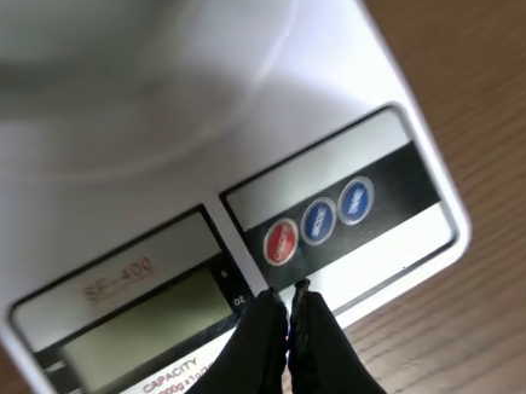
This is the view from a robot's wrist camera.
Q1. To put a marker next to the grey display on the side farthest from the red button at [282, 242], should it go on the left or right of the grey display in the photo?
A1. left

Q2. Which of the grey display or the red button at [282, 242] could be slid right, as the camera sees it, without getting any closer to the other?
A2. the red button

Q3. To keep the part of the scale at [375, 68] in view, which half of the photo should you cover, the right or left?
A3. left

